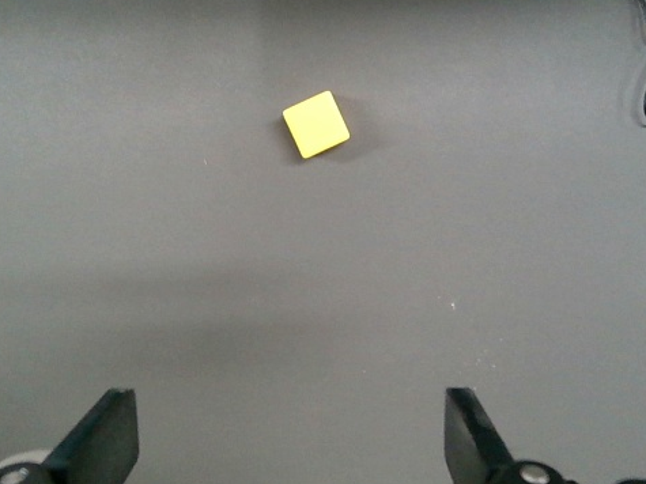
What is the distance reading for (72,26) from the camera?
0.532m

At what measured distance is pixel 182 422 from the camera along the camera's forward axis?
626mm

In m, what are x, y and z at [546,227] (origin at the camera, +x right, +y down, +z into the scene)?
(0.237, -0.015, 0.561)

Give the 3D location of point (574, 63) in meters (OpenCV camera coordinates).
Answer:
(0.253, -0.180, 0.523)

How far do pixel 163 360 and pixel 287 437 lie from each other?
0.170m

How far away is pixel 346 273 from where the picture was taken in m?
0.580

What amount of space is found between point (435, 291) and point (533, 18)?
0.297 m

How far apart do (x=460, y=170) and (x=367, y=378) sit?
0.834 ft

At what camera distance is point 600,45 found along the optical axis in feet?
1.701

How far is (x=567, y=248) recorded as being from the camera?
56.5 centimetres

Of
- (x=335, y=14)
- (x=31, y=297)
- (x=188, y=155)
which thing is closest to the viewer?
(x=335, y=14)

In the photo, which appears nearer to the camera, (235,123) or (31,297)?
(235,123)

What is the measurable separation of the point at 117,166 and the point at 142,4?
17.0 cm

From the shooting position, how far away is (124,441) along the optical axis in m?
0.145

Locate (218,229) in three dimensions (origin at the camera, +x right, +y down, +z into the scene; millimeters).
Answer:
(-114, -14, 574)

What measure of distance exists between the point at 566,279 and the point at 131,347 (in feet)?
1.616

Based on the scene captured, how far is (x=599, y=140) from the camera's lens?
539 mm

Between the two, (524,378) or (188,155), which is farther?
(524,378)

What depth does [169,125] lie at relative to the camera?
0.551 m

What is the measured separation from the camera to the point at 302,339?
598 millimetres

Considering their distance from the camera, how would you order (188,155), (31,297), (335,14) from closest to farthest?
1. (335,14)
2. (188,155)
3. (31,297)

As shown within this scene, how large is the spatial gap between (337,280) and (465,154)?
0.627ft

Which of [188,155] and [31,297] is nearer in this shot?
[188,155]
